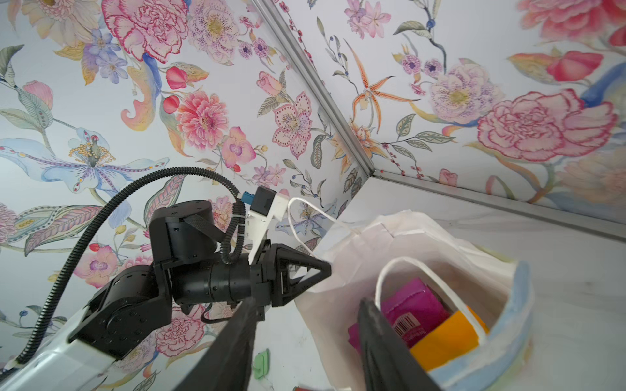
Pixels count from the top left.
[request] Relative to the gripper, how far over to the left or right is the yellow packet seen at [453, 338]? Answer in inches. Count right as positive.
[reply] +6.6
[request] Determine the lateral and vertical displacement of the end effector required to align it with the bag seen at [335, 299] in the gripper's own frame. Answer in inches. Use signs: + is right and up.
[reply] +1.9, -7.7
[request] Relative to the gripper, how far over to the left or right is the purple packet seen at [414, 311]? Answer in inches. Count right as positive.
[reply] +5.9
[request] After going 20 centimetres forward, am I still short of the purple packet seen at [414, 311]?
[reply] no
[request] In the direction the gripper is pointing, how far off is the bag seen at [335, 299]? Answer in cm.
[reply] 15.4
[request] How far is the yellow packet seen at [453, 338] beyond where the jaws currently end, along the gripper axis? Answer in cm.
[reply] 8.3
